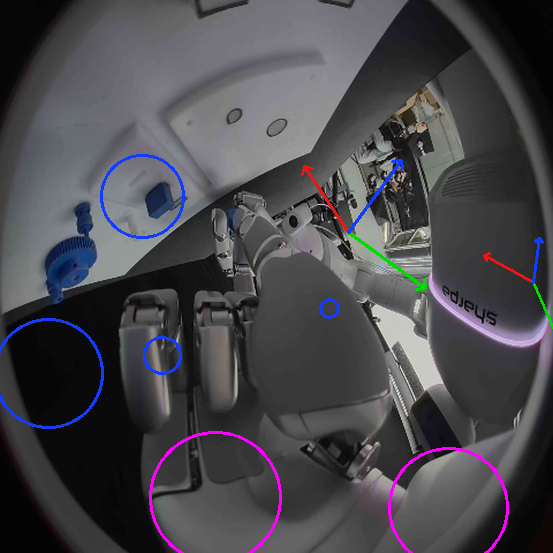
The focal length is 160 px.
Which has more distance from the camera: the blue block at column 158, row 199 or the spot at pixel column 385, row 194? The spot at pixel column 385, row 194
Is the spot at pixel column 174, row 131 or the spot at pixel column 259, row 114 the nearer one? The spot at pixel column 174, row 131
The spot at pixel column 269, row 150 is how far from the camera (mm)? 159 mm
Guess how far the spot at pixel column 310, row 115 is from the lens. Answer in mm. 125 mm
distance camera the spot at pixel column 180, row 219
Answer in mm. 199 mm
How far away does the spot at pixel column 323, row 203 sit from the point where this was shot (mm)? 777 mm
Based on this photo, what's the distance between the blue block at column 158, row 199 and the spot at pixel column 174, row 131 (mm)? 49 mm
